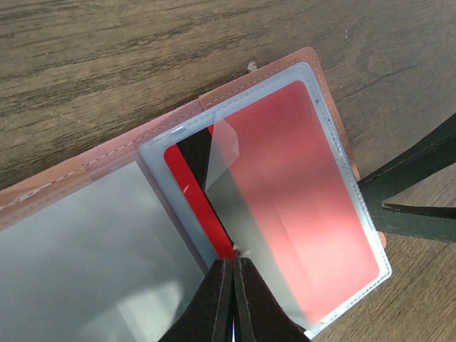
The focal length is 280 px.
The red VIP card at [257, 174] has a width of 52 millimeters.
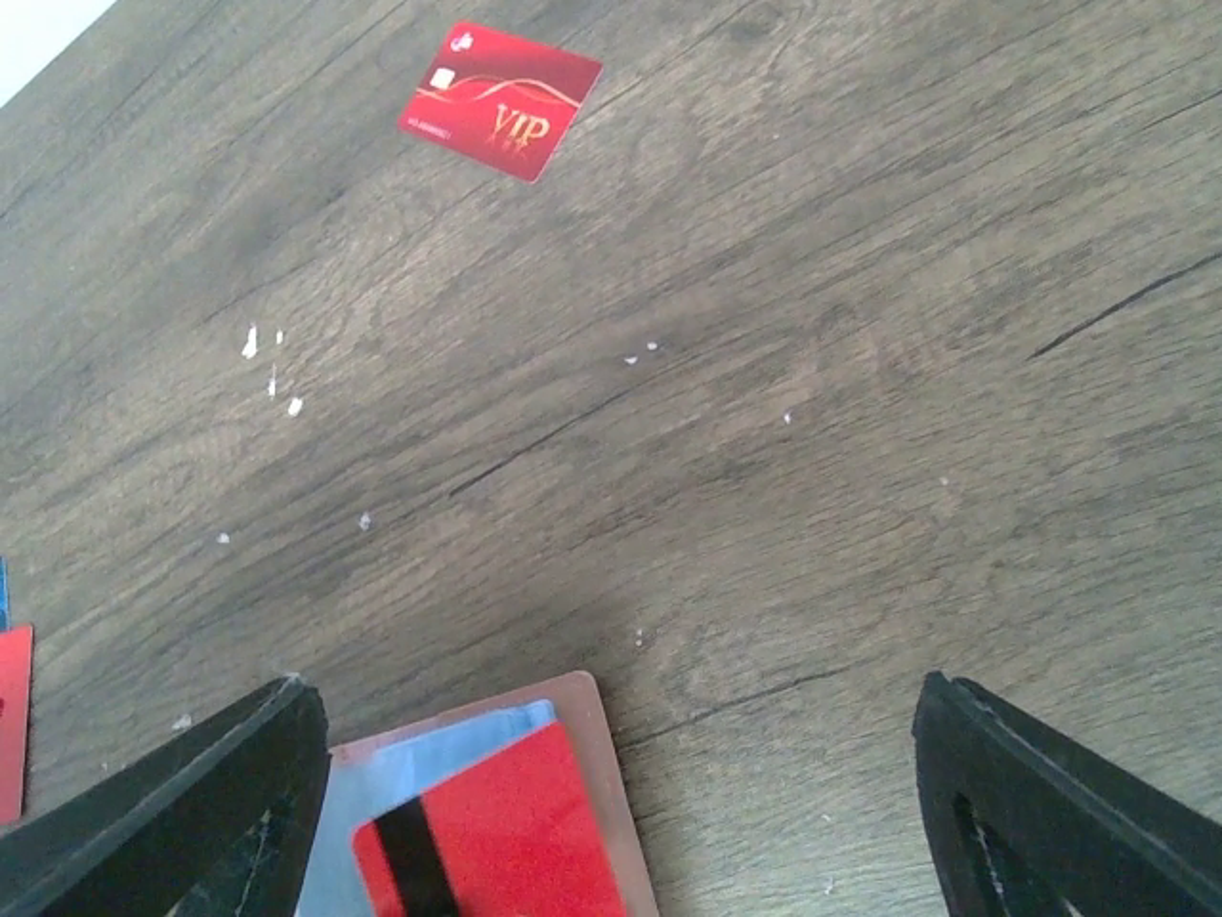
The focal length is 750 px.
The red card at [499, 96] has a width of 54 millimeters.
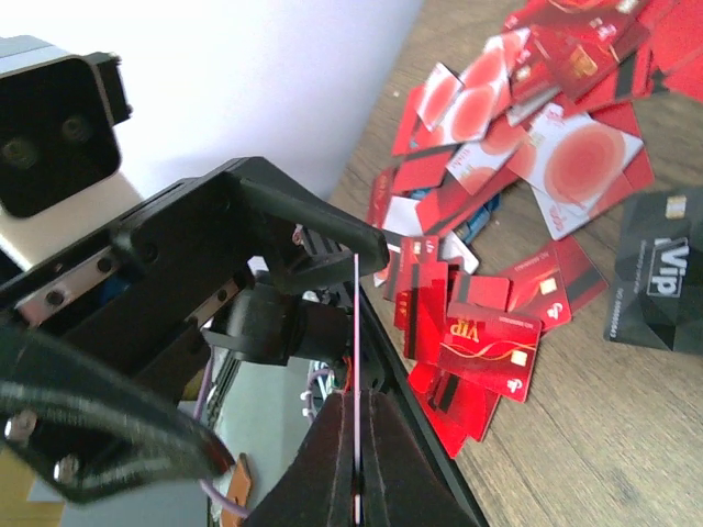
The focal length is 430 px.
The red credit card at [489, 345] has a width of 54 millimeters.
